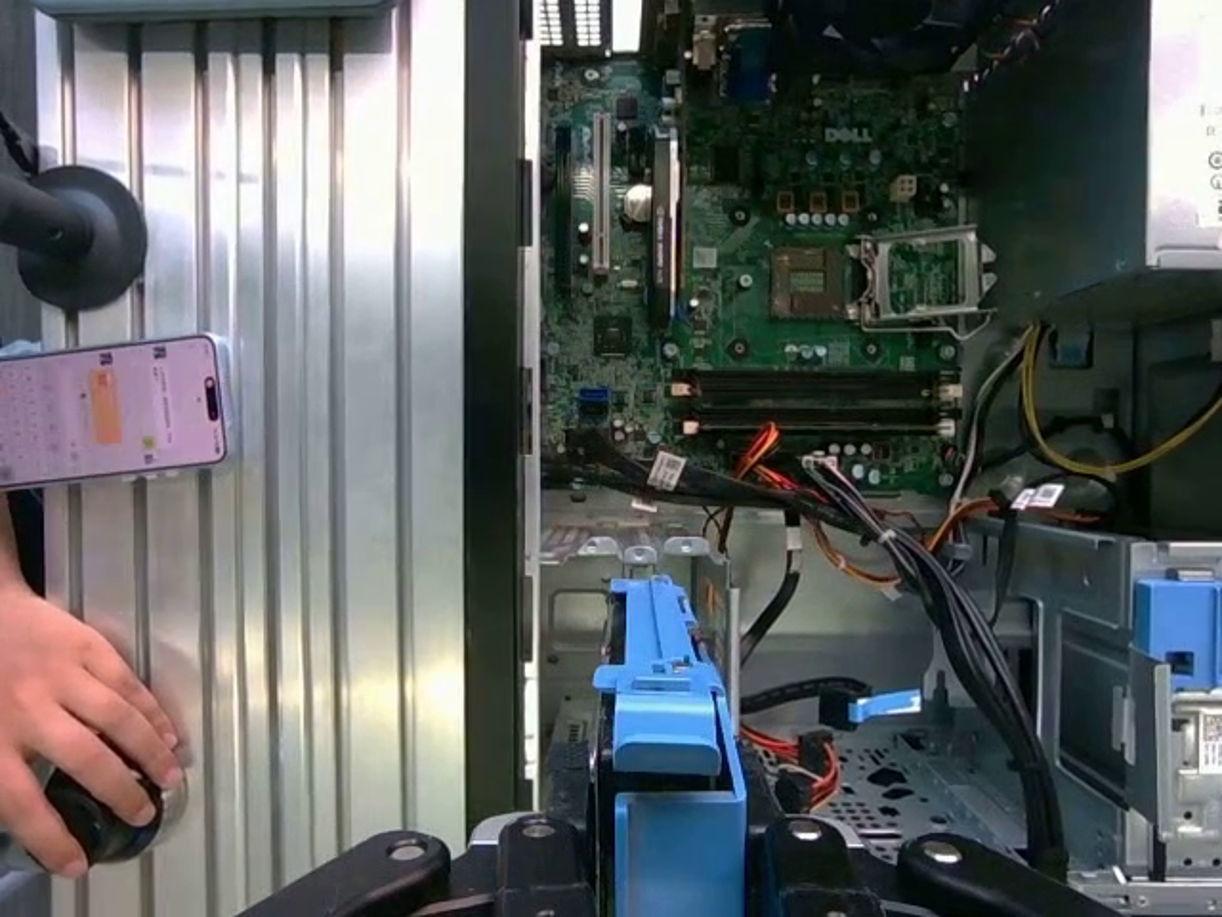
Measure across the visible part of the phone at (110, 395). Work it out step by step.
True span: about 7.3 cm
Opposite edges: (106, 349), (119, 474)
Span in pixels = sqrt((119 - 106)^2 + (474 - 349)^2) = 126 px
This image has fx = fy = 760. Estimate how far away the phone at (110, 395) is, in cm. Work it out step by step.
Depth = focal length * true span / span in pixels = 760 * 7.3 / 126 = 44.0 cm
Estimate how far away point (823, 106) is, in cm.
42.4
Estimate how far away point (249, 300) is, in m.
0.440
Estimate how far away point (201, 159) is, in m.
0.437
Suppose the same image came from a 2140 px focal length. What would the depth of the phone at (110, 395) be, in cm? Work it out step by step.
Depth = focal length * true span / span in pixels = 2140 * 7.3 / 126 = 124.0 cm
